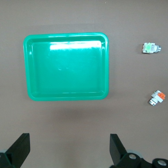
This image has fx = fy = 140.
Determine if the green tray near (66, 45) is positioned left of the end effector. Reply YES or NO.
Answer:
YES
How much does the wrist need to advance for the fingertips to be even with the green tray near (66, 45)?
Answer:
Around 40.3 cm to go.
